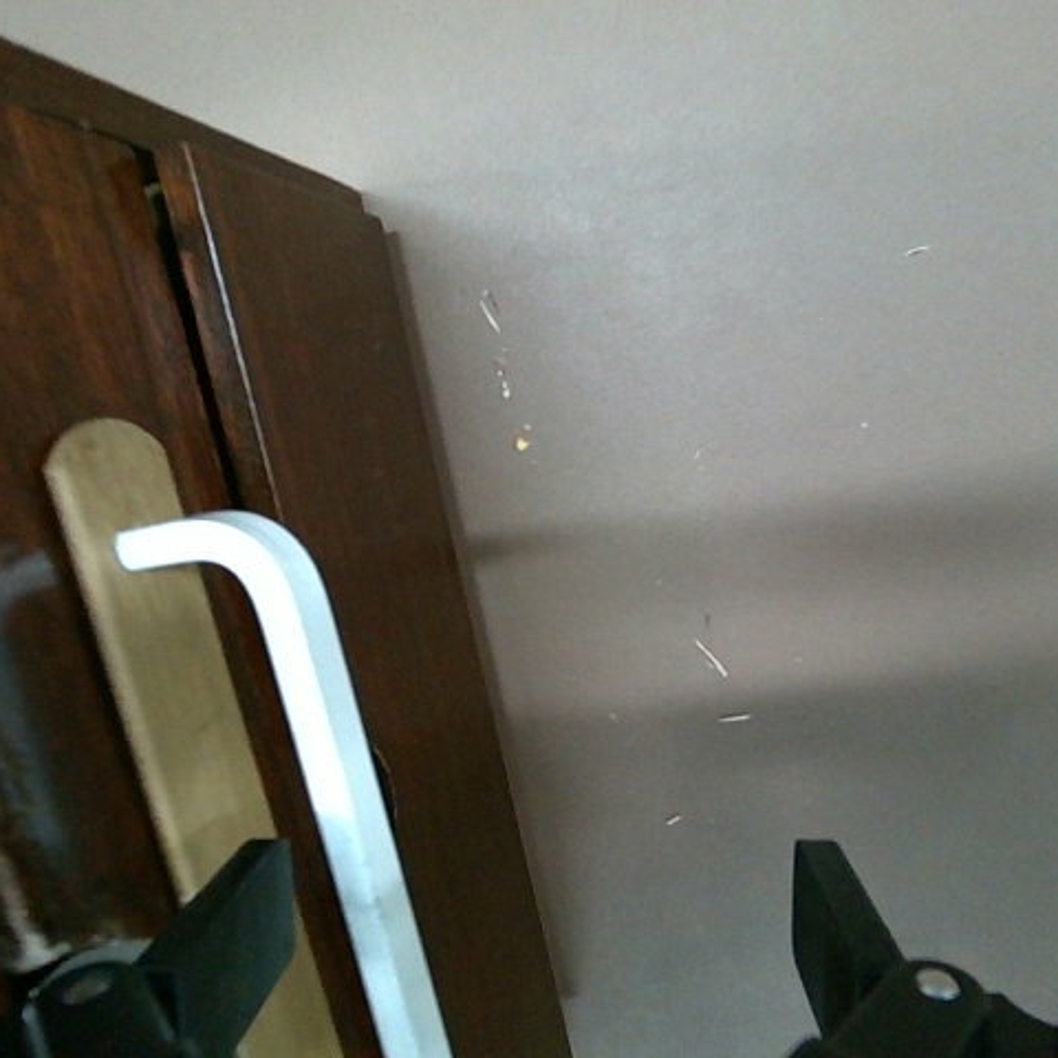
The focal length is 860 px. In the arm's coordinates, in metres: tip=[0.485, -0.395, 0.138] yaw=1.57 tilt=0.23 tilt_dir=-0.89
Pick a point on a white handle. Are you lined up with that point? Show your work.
White handle: pixel (241, 541)
Where the gripper would land: (642, 617)
Gap right in the picture ≈ -0.049 m
Gap up in the picture ≈ 0.065 m
Picture right, in the arm's axes = (cos(yaw), sin(yaw)) = (cos(1.57), sin(1.57)) = (0.001, 1.000)
Picture up, in the arm's axes = (-sin(yaw), cos(yaw)) = (-1.000, 0.001)
Move = gap right * picture right + gap up * picture up = -0.049 * (0.001, 1.000) + 0.065 * (-1.000, 0.001) = (-0.065, -0.049) m
Goal = tip + move = (0.485, -0.395) + (-0.065, -0.049) = (0.420, -0.444) m
Distance to move = sqrt((-0.065)^2 + (-0.049)^2) = 0.081 m
Lined up (within 0.02 m)? 0.081 >= 0.02, so no
